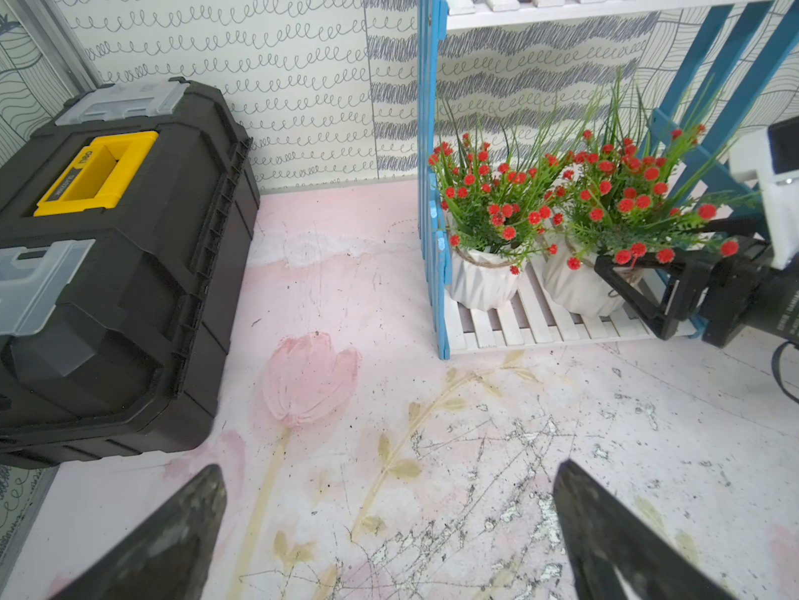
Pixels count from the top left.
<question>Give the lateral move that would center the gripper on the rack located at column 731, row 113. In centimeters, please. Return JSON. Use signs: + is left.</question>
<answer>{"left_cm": -32.2}</answer>
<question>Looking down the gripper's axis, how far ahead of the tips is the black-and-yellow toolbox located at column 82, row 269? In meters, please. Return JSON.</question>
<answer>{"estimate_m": 0.158}</answer>
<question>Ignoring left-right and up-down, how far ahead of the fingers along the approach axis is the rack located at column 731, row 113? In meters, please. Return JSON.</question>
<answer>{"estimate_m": 0.291}</answer>
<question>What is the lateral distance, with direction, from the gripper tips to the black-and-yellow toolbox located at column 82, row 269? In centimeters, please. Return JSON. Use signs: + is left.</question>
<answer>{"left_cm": 22.0}</answer>
